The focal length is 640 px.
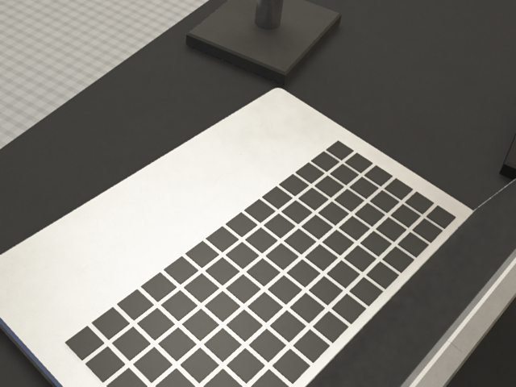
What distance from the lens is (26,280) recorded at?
1.304ft

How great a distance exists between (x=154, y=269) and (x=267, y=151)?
14.1 cm

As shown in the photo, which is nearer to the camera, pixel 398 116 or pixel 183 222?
pixel 183 222

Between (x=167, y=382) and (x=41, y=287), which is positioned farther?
(x=41, y=287)

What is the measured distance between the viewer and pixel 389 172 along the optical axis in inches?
19.54

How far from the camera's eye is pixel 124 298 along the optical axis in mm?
394

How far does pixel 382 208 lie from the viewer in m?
0.47

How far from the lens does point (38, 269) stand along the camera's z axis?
40.4 cm

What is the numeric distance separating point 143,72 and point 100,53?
1.51 metres

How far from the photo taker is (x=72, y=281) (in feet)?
1.31

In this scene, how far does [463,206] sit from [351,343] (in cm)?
17.3

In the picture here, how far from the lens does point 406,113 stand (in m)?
0.57

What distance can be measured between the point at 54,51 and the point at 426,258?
178.2 cm

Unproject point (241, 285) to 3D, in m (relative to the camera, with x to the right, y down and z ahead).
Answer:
(-0.011, 0.059, 0.410)

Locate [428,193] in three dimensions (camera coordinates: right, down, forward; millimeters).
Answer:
(130, 0, 485)

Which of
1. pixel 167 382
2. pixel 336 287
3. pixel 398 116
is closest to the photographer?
pixel 167 382

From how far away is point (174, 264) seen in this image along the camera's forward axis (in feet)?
1.36

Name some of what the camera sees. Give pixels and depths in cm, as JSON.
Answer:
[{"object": "laptop", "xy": [263, 267], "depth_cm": 42.1}]
